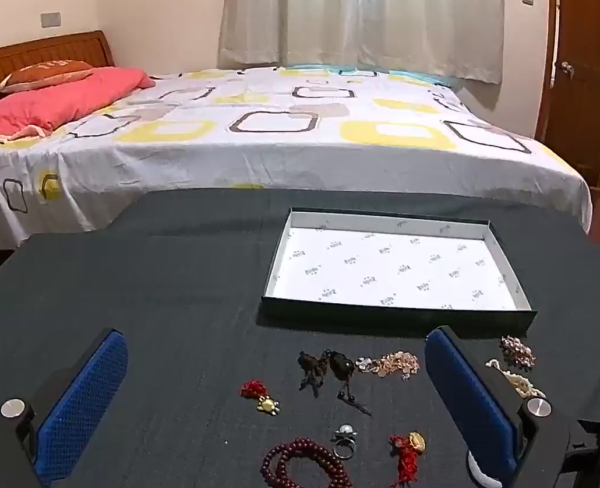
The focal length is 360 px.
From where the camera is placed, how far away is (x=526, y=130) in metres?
1.948

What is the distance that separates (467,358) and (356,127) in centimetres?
79.3

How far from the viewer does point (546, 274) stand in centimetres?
46.2

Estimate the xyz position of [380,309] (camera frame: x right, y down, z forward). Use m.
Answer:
(0.084, 0.068, 0.366)

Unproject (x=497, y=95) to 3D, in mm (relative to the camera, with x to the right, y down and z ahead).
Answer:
(1243, -896, 1850)

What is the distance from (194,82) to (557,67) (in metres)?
2.202

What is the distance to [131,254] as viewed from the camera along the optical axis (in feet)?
1.624

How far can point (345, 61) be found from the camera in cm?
178.4

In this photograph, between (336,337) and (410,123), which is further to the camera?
(410,123)

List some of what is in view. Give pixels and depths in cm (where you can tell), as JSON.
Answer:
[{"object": "small red tassel charm", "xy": [260, 395], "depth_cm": 31.0}, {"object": "red-and-gold charm", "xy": [406, 452], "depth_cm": 25.3}, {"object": "table", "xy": [159, 274], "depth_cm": 45.9}, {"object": "shallow dark box", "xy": [392, 314], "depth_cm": 36.9}, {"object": "ring", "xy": [345, 441]}, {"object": "dark red bead bracelet", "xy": [306, 475]}]

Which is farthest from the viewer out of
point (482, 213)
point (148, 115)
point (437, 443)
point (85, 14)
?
point (85, 14)

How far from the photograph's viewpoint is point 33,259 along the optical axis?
18.70 inches

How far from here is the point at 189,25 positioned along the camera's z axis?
1.791 m

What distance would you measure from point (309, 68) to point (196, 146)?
4.492 ft

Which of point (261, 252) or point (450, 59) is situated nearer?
point (261, 252)

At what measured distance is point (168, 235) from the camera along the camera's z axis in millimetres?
558

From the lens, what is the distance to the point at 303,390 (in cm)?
32.2

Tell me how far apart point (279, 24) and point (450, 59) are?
3.219ft
